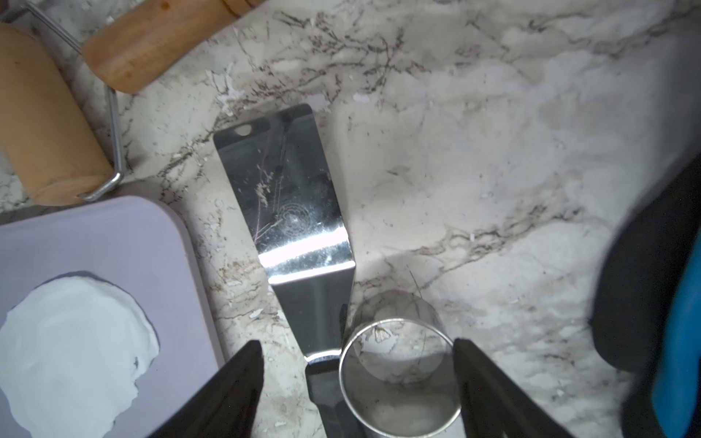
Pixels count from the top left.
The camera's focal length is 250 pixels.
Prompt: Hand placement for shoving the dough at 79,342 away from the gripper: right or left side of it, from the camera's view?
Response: right

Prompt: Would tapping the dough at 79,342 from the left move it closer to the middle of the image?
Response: yes

